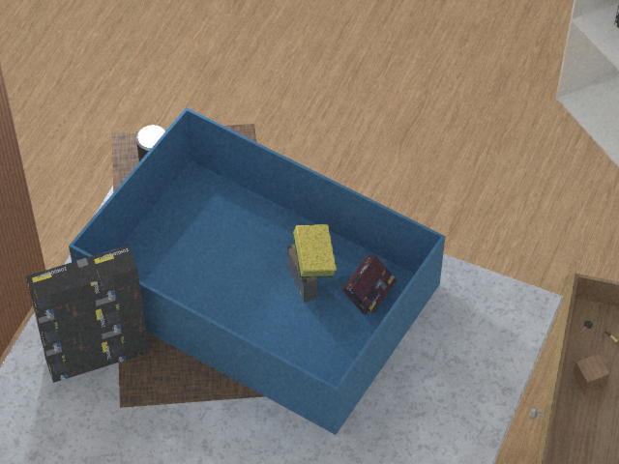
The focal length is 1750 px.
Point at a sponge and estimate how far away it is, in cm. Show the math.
Position in the image: (314, 251)
Edge pixels: (309, 225), (318, 276)
Size in pixels = √((318 − 309)² + (276 − 225)²) = 52 px
True size ≈ 10.7 cm
Distance = focal length × true size / size in pixels = 1750 × 10.7 / 52 = 360.1 cm
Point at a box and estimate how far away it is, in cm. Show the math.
Position in the image: (369, 284)
Edge pixels: (355, 304), (383, 265)
Size in pixels = √((383 − 355)² + (304 − 265)²) = 48 px
True size ≈ 9.8 cm
Distance = focal length × true size / size in pixels = 1750 × 9.8 / 48 = 357.3 cm
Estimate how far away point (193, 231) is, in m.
3.566
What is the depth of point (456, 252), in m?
4.430
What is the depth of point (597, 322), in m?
3.870
